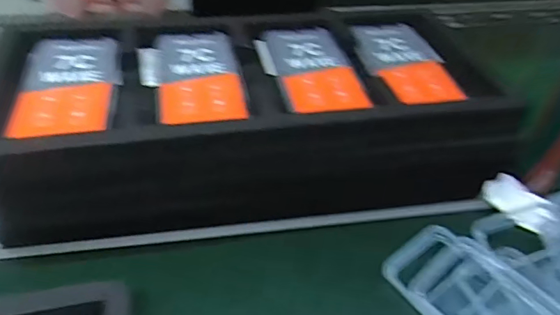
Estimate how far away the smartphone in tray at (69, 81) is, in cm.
45.3
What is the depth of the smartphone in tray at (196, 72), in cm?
48.3
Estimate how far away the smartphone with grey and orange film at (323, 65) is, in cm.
50.5
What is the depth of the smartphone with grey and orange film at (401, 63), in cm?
51.3
